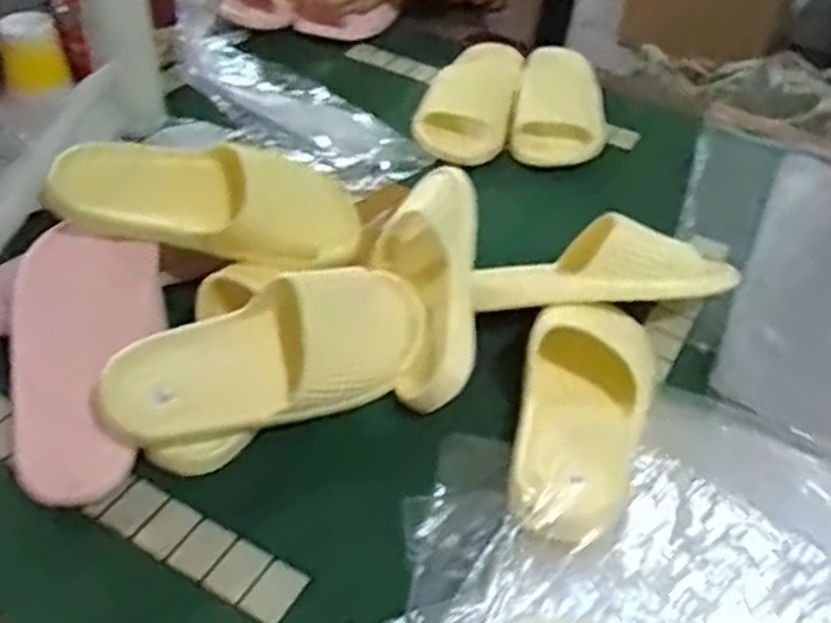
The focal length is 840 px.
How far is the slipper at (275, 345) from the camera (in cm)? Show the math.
Edge pixels: (97, 387), (416, 322)
Actual size parallel to the image plane ≈ 24.7 cm
Apparent size = √((416 - 97)² + (387 - 322)²) = 326 px
Depth = focal length × actual size / apparent size = 840 × 24.7 / 326 = 63.6 cm
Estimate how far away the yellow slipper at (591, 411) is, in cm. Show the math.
Edge pixels: (601, 305), (567, 545)
Actual size parallel to the image plane ≈ 18.7 cm
Apparent size = √((601 - 567)² + (545 - 305)²) = 242 px
Depth = focal length × actual size / apparent size = 840 × 18.7 / 242 = 64.9 cm
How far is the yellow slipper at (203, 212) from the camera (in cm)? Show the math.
Edge pixels: (48, 172), (362, 225)
Actual size parallel to the image plane ≈ 27.9 cm
Apparent size = √((362 - 48)² + (225 - 172)²) = 318 px
Depth = focal length × actual size / apparent size = 840 × 27.9 / 318 = 73.7 cm
